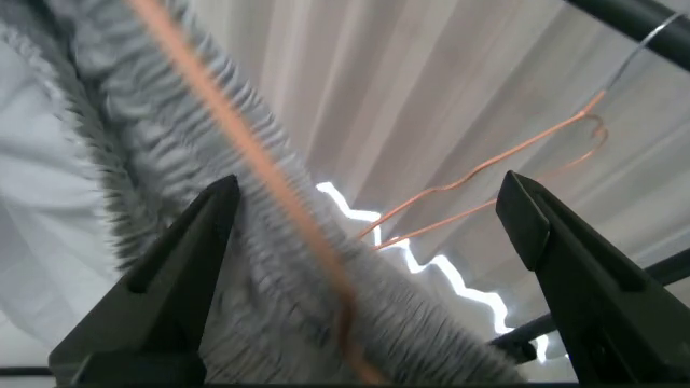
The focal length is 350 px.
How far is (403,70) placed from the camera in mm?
1010

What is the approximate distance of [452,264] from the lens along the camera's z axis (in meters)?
1.385

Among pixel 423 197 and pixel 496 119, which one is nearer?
pixel 496 119

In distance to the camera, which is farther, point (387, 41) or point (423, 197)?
point (423, 197)

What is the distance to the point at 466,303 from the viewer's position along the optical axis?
135.5 centimetres

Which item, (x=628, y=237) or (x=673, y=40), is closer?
(x=673, y=40)

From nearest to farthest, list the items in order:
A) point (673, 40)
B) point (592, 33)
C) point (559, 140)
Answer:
point (673, 40)
point (592, 33)
point (559, 140)

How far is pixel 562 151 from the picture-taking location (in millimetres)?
908

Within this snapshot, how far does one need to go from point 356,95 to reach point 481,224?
608 millimetres

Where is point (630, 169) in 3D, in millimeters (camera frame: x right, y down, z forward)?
(719, -62, 850)

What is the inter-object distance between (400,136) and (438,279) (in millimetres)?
610

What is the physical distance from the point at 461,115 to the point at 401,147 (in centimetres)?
23.6

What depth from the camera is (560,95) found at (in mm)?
834

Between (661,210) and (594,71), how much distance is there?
0.410m

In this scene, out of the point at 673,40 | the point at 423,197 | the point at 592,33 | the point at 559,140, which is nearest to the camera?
the point at 673,40

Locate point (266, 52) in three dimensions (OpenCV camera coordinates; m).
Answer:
(-0.268, -0.516, 1.258)

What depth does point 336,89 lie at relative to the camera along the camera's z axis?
116.4 centimetres

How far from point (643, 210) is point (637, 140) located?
0.207 m

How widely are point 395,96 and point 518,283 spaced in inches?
32.37

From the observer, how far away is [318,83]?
1204mm

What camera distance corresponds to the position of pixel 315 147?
4.426 ft

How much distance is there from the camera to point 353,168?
1.348 metres

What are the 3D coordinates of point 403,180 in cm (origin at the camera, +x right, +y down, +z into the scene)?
(22.6, -5.1, 125.3)
